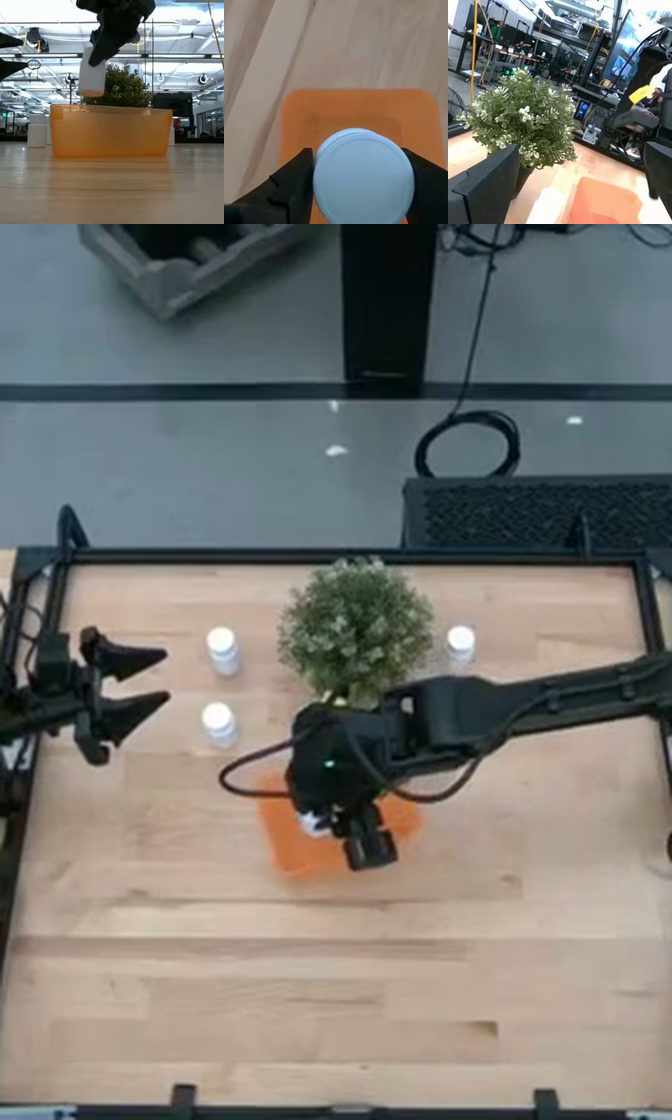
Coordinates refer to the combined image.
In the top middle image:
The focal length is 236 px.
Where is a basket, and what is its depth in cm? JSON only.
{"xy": [395, 131], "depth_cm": 24.9}
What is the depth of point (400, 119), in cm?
25.2
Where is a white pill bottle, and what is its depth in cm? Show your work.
Location: (364, 181)
Opposite edges: (313, 177), (414, 187)
Span in pixels = √((414 − 313)² + (187 − 177)²) = 101 px
Real span ≈ 3.6 cm
Distance = focal length × real span / span in pixels = 236 × 3.6 / 101 = 8.4 cm
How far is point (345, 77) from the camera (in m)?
0.26
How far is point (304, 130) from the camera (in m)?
0.25
